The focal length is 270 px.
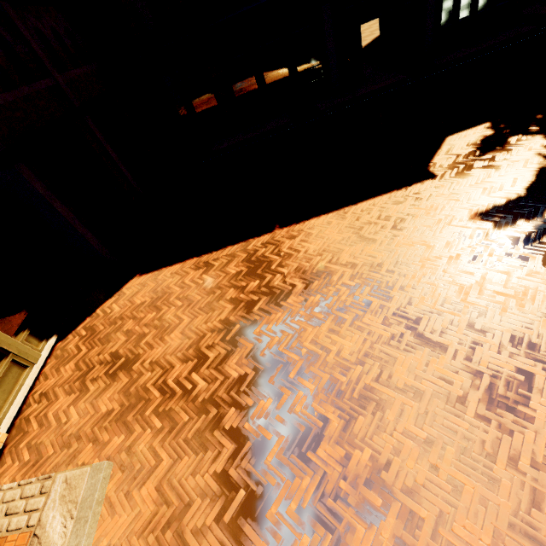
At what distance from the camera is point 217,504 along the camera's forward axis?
3.35 metres

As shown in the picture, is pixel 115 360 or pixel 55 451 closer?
pixel 55 451

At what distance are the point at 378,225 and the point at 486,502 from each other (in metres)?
4.58

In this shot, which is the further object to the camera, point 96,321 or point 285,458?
point 96,321

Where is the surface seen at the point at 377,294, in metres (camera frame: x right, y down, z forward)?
(1.80, 0.37, 4.70)

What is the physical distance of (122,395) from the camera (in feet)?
16.1

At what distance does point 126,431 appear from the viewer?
4391 mm

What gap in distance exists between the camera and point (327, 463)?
3293mm

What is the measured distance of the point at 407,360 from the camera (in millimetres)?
3816

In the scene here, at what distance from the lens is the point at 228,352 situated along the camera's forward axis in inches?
190

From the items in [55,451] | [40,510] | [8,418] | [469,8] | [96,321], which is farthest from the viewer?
[469,8]

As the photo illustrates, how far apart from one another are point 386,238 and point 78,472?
256 inches

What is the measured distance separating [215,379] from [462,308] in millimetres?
4018

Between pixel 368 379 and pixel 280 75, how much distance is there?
44.2ft

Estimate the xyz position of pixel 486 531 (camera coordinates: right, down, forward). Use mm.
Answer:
(2004, 2429, 2561)

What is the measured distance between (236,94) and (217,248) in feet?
30.8

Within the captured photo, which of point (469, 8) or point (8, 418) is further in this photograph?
point (469, 8)

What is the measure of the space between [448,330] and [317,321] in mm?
1914

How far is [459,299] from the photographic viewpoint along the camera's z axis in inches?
165

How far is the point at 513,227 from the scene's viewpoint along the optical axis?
189 inches

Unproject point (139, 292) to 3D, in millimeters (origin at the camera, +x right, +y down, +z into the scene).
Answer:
(-3372, 485, 6895)

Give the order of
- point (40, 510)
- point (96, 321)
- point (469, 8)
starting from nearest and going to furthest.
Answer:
point (40, 510) → point (96, 321) → point (469, 8)

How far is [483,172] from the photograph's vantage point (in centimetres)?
600
